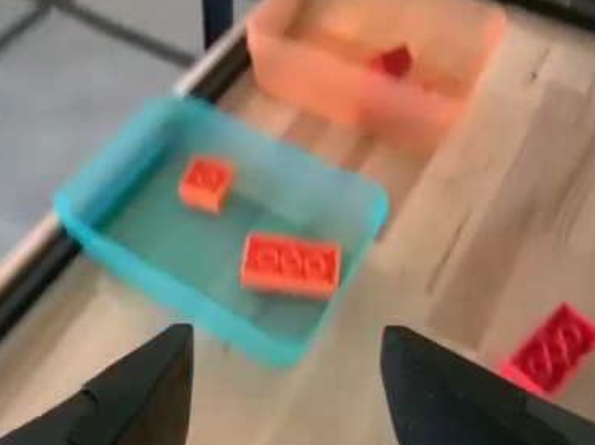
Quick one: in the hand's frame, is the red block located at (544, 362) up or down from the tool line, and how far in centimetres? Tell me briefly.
Estimate: 11.4cm down.
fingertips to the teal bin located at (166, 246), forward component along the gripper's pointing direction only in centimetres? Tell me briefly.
Roughly 27.0cm.
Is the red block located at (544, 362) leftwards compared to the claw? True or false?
False
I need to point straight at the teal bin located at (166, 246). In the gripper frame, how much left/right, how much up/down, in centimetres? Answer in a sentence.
It's 7.2cm left and 6.6cm down in the gripper's frame.
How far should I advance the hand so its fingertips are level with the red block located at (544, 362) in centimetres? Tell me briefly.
About 18.4cm, forward only.
